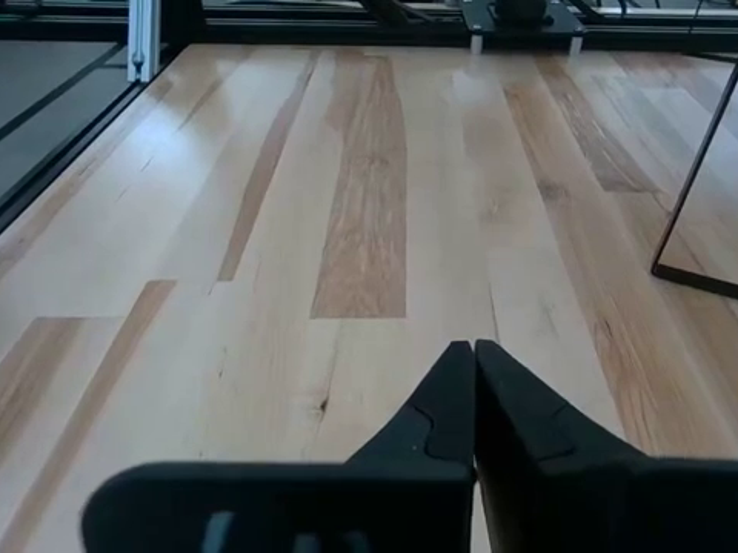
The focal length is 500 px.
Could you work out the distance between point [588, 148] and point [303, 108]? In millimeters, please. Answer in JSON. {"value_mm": 235}
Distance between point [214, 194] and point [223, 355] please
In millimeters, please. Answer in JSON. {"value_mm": 140}
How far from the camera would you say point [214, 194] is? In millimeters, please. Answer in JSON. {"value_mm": 336}
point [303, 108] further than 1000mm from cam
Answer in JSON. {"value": false}
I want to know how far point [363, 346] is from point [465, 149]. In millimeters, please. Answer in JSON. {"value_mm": 202}
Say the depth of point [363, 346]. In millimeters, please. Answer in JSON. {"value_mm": 233}
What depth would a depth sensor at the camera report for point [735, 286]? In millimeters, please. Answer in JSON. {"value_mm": 246}
